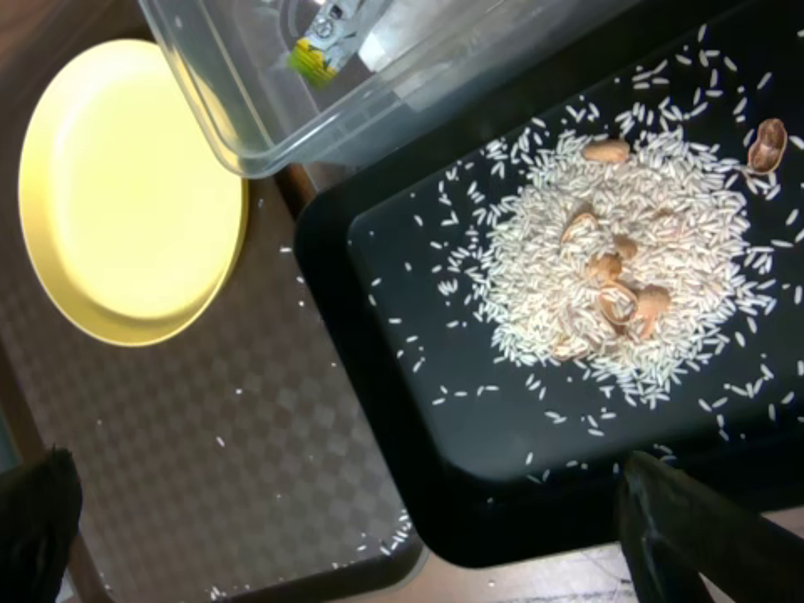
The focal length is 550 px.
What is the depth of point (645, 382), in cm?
23.8
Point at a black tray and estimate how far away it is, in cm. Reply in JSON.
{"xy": [491, 518], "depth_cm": 27.0}
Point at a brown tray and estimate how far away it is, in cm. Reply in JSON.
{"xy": [247, 518], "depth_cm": 34.2}
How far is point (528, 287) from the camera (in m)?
0.255
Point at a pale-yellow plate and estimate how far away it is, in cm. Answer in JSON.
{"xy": [131, 198], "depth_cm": 35.1}
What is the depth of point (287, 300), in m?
0.312
